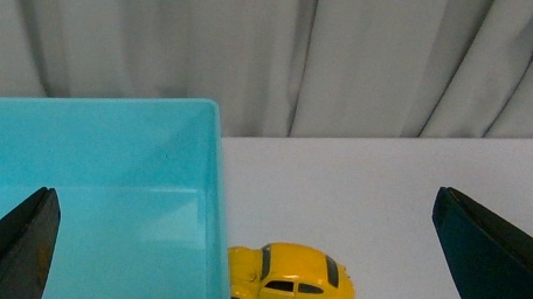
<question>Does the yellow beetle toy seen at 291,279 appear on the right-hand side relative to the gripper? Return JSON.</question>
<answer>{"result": true}</answer>
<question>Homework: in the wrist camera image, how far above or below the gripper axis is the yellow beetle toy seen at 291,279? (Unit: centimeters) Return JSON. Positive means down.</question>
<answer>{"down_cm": 21.8}</answer>
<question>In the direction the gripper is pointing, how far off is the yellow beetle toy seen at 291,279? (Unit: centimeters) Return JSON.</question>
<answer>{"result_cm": 14.8}</answer>
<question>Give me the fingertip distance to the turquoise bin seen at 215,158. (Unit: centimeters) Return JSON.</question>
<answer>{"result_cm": 26.7}</answer>
